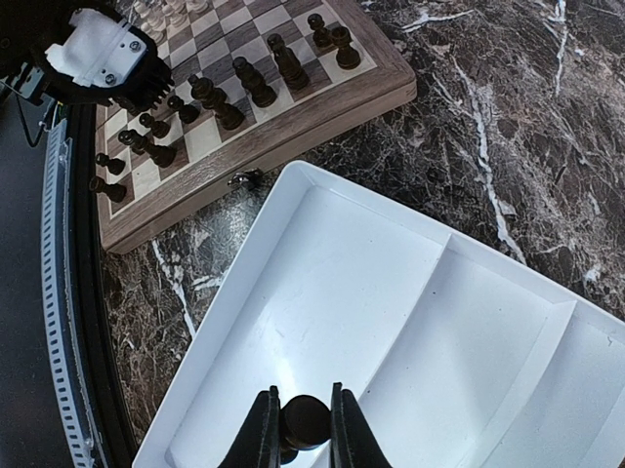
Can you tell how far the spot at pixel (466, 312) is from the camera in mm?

178 mm, roughly.

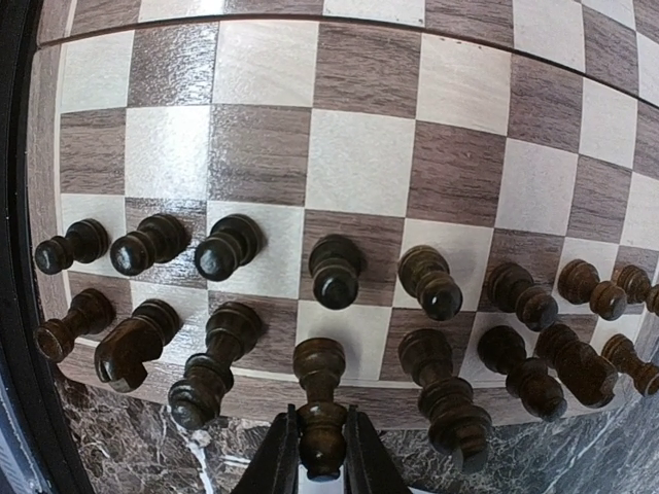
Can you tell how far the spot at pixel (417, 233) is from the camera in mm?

106 mm, roughly.

